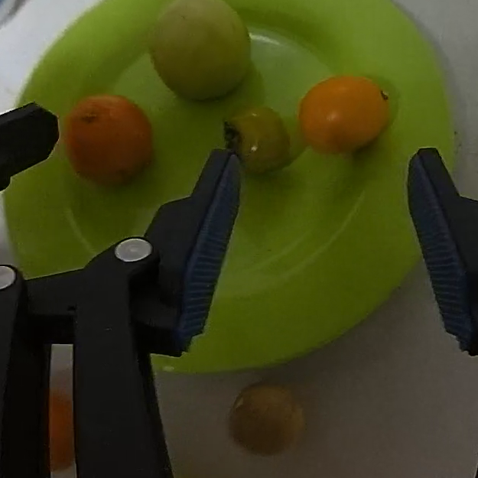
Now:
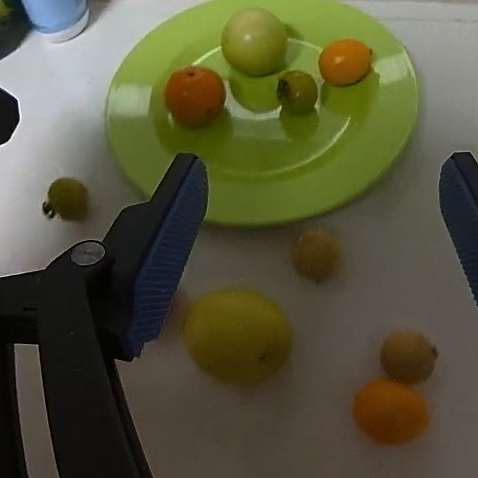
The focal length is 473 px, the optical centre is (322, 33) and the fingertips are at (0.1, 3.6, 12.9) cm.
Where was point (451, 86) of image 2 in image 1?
out of view
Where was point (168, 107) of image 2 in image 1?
[74, 155]
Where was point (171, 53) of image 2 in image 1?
[100, 52]
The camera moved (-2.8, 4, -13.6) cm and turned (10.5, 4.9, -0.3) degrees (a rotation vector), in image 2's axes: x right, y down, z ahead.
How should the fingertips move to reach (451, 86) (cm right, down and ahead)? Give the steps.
Match in image 1: out of view, so can't triangulate
Depth ~ 35.0 cm
Right of the camera ~ 9.8 cm
Down from the camera ~ 4.1 cm
From the fingertips = (right, down, depth) - fingertips = (9.8, 4.1, 35.0) - (0.1, 3.6, 12.9) = (9.7, 0.5, 22.1) cm
If I closed now, would that point be between the fingertips? no
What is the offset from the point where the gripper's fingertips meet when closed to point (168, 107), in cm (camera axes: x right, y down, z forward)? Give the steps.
Match in image 1: (74, 155)
Lens distortion: too large to triangulate
Depth ~ 30.6 cm
Right of the camera ~ -10.5 cm
Down from the camera ~ 5.0 cm
From the fingertips = (right, down, depth) - fingertips = (-10.5, 5.0, 30.6) - (0.1, 3.6, 12.9) = (-10.6, 1.4, 17.7) cm
If I closed now, would that point be between the fingertips? no
